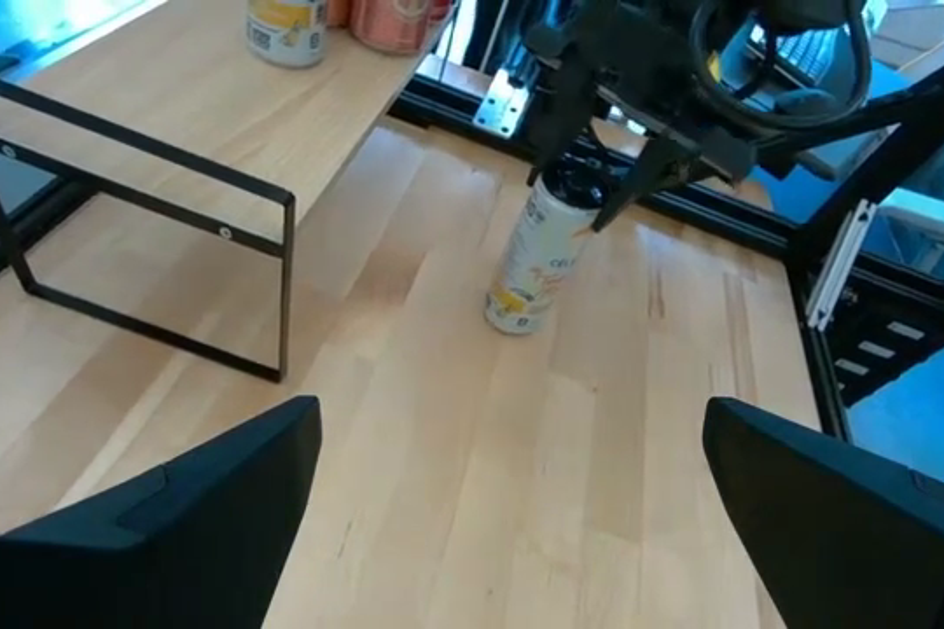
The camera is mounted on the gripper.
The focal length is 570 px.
[INFO] Fingers up or down in cam image for the can at (296, 53): up
[INFO] the can at (296, 53) left/right of gripper: left
[INFO] forward distance from the gripper tips along the approach axis to the can at (296, 53): 36.6cm
